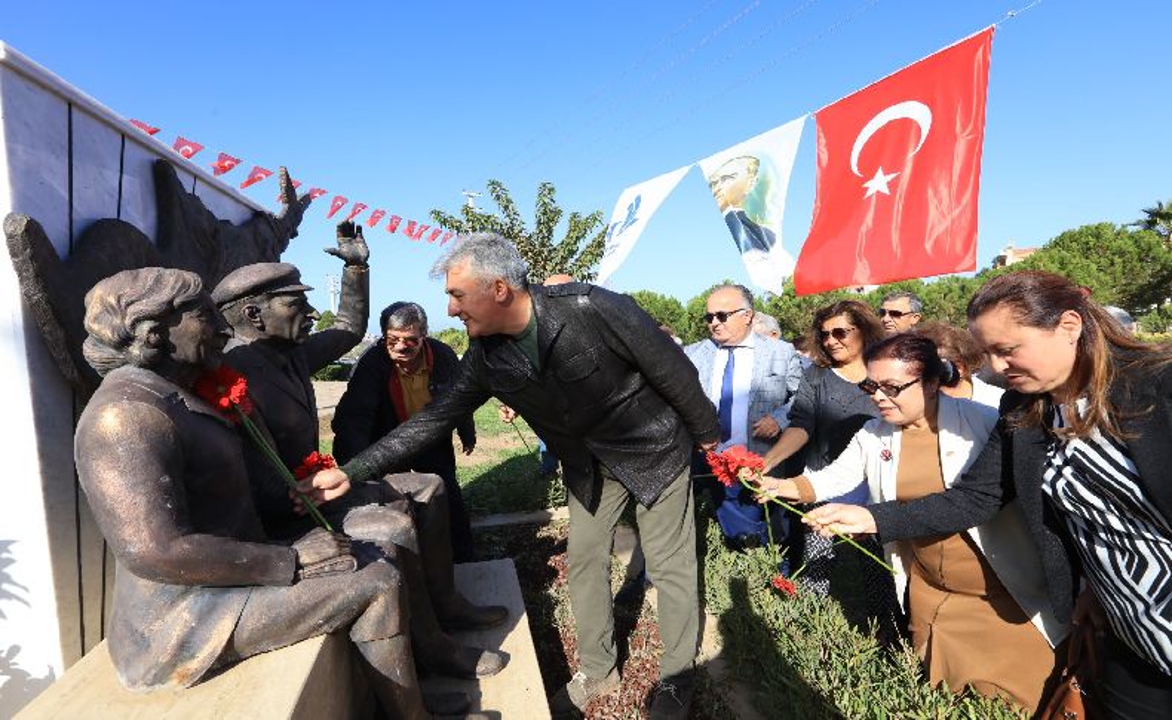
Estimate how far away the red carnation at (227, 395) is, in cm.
187.3
